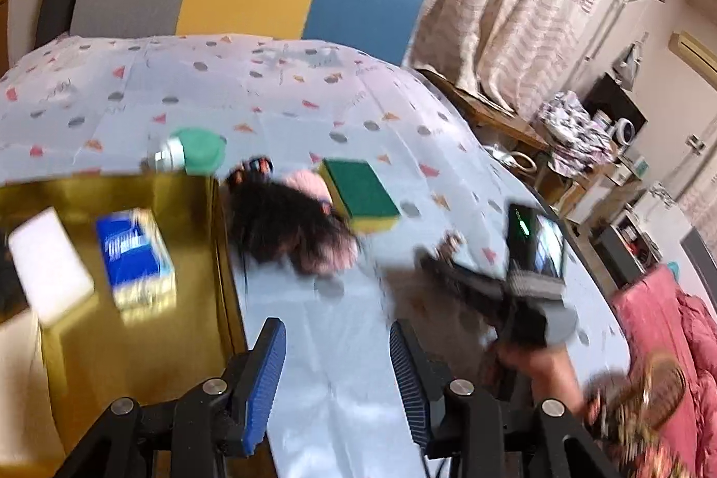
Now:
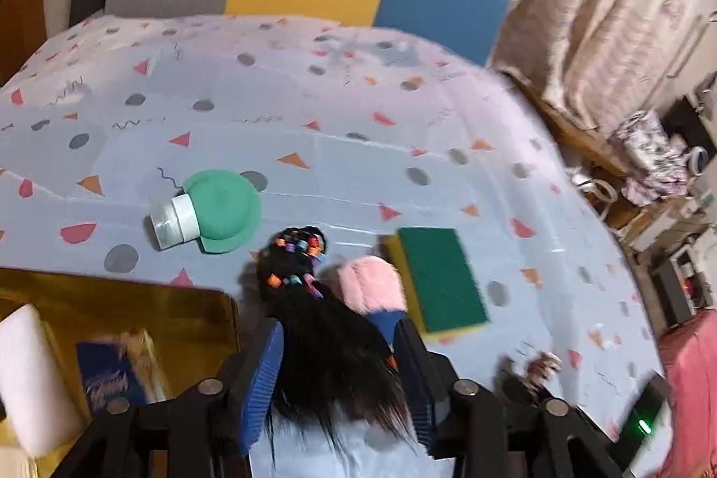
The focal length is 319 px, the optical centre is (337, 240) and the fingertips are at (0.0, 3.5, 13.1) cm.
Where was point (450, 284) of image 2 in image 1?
[367, 192]
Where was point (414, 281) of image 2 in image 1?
[338, 190]
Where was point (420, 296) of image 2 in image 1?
[344, 196]
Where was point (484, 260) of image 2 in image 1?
[397, 189]
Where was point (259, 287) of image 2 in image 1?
[229, 189]
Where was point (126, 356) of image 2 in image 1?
[137, 224]
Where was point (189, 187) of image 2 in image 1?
[178, 133]
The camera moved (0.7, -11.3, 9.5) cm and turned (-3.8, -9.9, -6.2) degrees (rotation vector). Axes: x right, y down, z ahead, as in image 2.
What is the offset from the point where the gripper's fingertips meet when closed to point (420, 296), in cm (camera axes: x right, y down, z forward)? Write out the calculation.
Same point in image 1: (344, 196)
Lens distortion: small
Without the rotation = (344, 196) rotated by (3.8, 9.9, 6.2) degrees = (406, 177)
Disparity in y = 177 − 296 = -119 px
Pixels from centre = 177 − 240 = -63 px
Depth = (focal length × move down − pixels from centre × move ahead) ÷ disparity = (319 × (-11.3) − (-63) × 9.5) ÷ (-119) = (-3604.7 − (-598.5)) ÷ (-119) = -3006.2 ÷ (-119) = 25.3 cm
Right of the camera ≈ 6.8 cm
Down from the camera ≈ 4.6 cm
Offset = (right, down, depth) − fingertips = (6.8, 4.6, 25.3) − (0.0, 3.5, 13.1) = (6.8, 1.1, 12.2) cm
Between the fingers? no
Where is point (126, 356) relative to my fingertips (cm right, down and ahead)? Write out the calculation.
Same point in image 1: (137, 224)
Lens distortion: too large to triangulate
Depth ≈ 14.9 cm
Right of the camera ≈ -12.5 cm
Down from the camera ≈ 6.8 cm
Offset = (right, down, depth) − fingertips = (-12.5, 6.8, 14.9) − (0.0, 3.5, 13.1) = (-12.5, 3.3, 1.8) cm
Between the fingers? no
